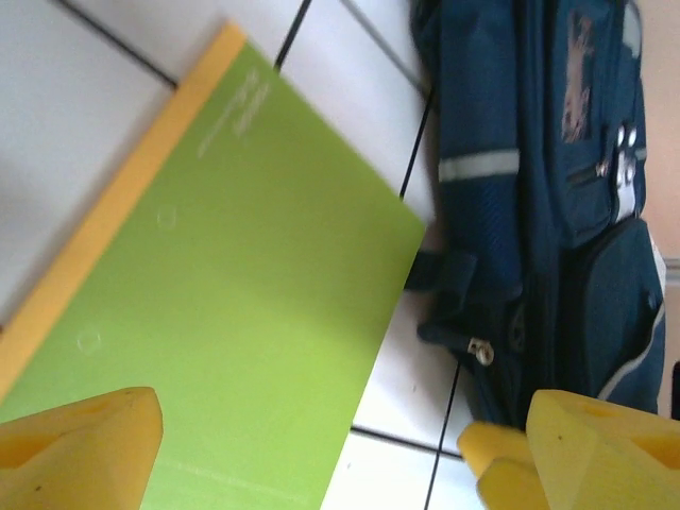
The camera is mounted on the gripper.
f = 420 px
true distance the plain lime-green book at (234,319) to the yellow book at (106,216) - 61 mm
camera-to-yellow book at (106,216) distance - 138 mm
the plain lime-green book at (234,319) depth estimate - 170 mm
the spot at (510,56) depth (from camera) - 220 mm
